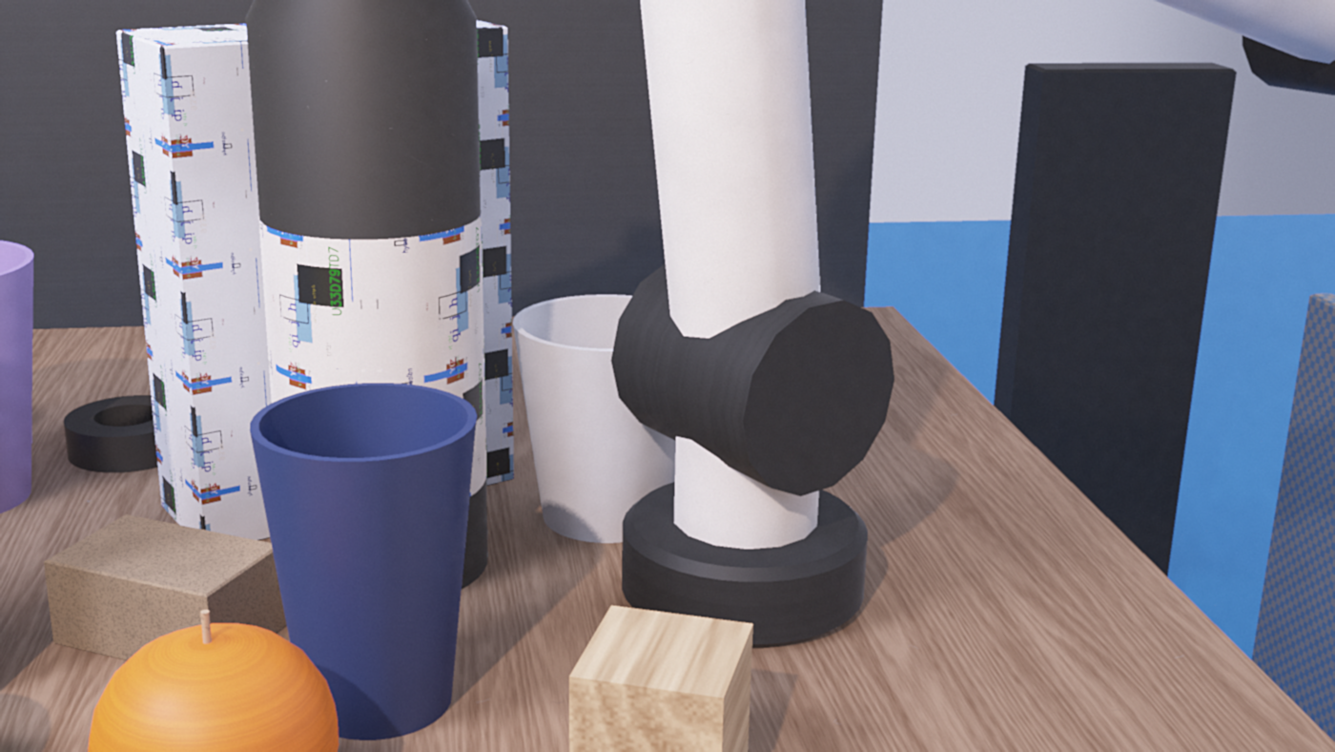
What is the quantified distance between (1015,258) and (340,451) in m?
1.634

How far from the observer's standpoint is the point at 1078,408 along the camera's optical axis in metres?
2.133

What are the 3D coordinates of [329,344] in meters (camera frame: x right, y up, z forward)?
(-0.131, 0.012, 0.602)

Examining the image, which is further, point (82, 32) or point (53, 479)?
point (82, 32)

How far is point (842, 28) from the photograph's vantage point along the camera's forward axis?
3.638ft

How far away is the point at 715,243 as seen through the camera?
57.4 centimetres

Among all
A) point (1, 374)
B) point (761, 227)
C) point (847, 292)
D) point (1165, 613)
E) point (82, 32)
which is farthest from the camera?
point (847, 292)

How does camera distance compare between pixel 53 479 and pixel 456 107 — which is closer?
pixel 456 107

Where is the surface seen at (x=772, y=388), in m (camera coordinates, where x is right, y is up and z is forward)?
(0.039, -0.005, 0.576)

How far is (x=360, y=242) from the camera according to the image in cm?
58.8

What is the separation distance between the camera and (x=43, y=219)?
106.7 cm

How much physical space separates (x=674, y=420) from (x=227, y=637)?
0.668 ft

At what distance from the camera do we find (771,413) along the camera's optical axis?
22.81 inches

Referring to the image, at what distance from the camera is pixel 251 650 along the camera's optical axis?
471 millimetres

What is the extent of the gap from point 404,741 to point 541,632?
0.091 metres

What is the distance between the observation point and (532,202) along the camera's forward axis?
3.660 ft

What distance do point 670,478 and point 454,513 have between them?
0.191 metres

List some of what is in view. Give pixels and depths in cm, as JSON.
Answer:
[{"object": "block", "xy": [662, 684], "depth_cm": 48.9}]
